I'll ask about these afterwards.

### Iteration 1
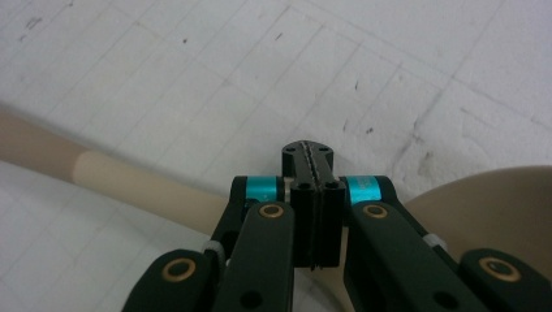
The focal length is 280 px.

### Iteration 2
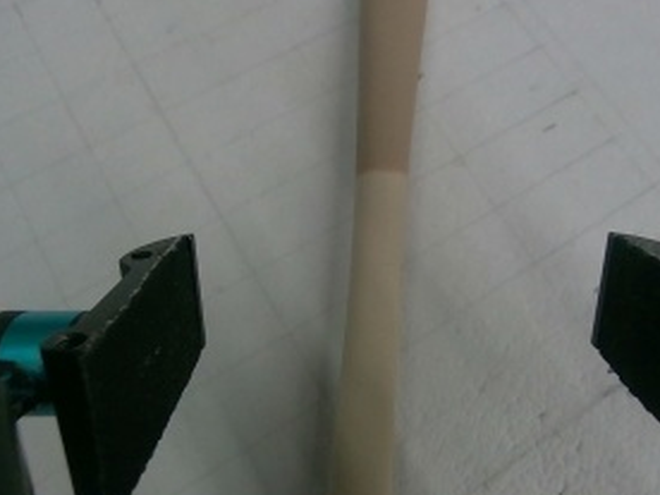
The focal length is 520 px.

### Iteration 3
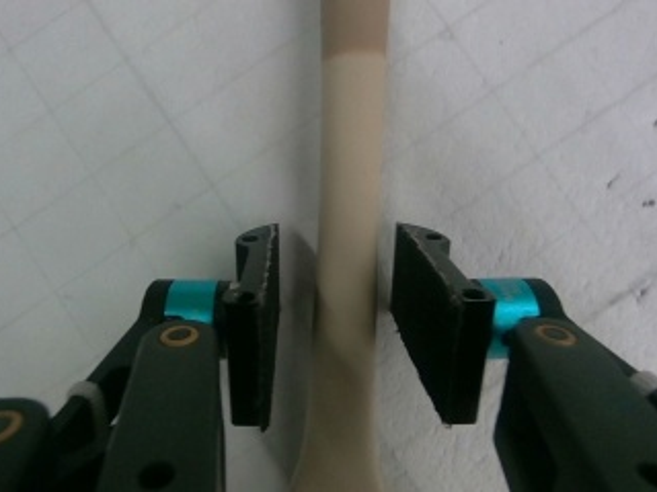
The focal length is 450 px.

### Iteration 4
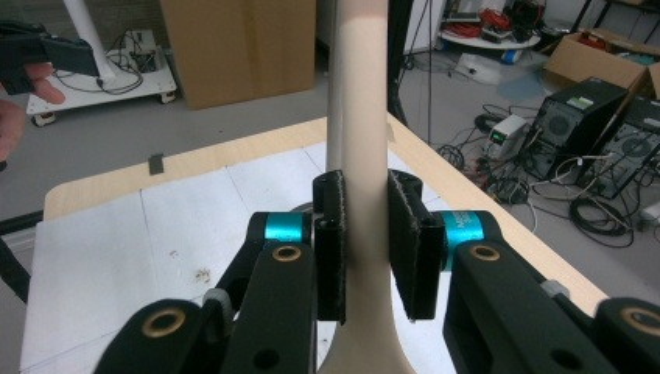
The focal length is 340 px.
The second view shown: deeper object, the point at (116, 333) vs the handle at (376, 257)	handle at (376, 257)
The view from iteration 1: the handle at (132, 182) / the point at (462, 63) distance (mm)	147
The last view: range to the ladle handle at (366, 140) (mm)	81
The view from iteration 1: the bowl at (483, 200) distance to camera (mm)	83
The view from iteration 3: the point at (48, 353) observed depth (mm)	106
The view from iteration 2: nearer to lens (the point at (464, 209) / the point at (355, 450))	point at (355, 450)
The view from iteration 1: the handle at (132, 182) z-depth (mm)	114
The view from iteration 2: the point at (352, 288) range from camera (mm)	145
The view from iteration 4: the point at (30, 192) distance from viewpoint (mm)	1344
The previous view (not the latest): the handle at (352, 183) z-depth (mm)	91
